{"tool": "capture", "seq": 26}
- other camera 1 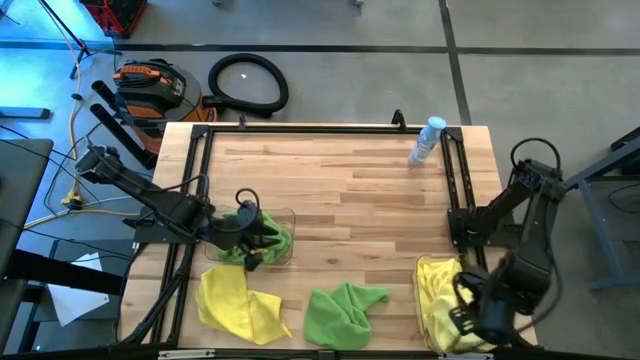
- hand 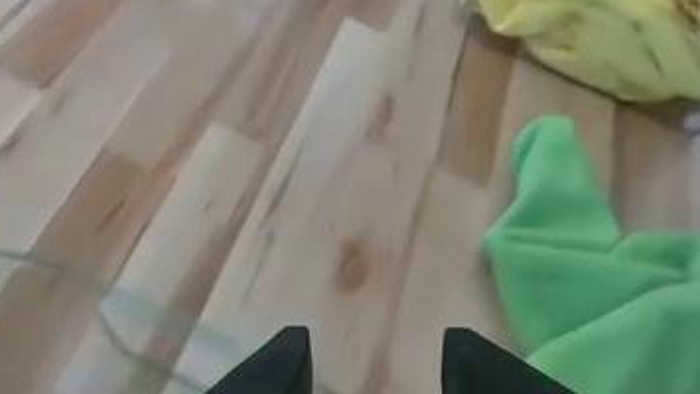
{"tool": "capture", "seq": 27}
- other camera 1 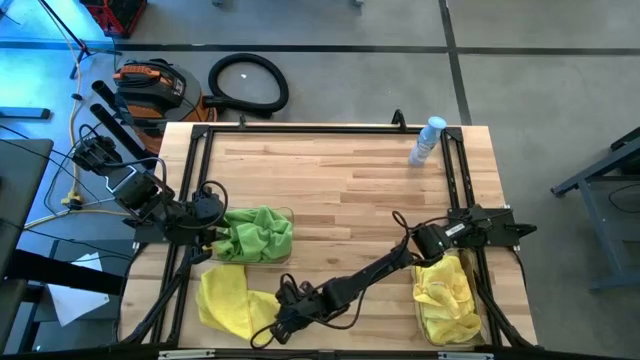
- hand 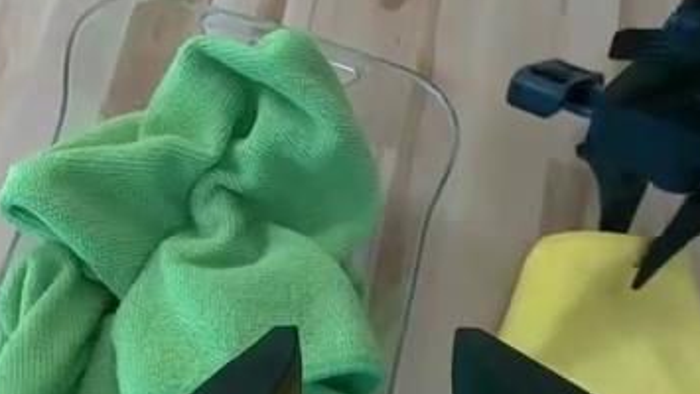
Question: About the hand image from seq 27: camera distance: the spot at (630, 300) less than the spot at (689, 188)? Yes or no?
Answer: No.

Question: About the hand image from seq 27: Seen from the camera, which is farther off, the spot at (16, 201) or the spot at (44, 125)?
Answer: The spot at (44, 125).

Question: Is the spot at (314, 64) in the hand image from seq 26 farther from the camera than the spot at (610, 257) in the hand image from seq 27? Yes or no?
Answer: Yes.

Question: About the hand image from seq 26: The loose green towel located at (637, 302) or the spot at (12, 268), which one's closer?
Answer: The spot at (12, 268).

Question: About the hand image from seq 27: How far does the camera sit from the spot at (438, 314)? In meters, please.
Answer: Approx. 0.366 m.

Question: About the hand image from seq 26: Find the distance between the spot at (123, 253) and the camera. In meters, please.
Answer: Approx. 0.317 m.

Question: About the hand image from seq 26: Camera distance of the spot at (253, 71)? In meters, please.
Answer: Approx. 0.418 m.

